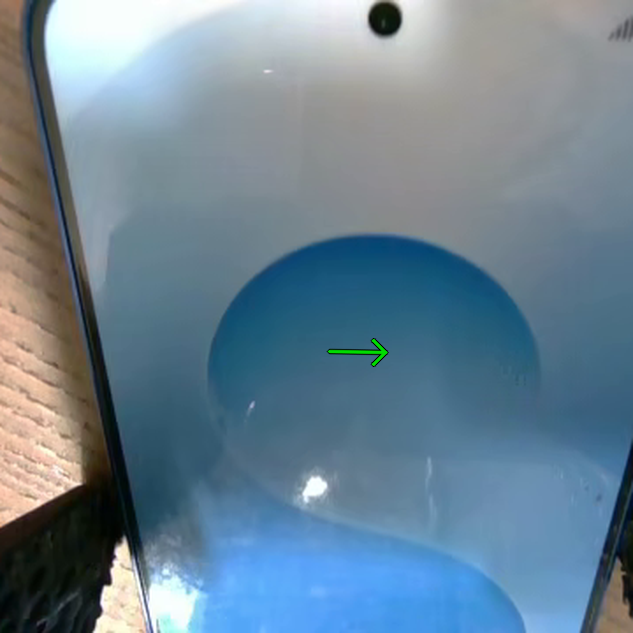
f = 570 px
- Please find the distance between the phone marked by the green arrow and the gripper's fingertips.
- 0.037 m.
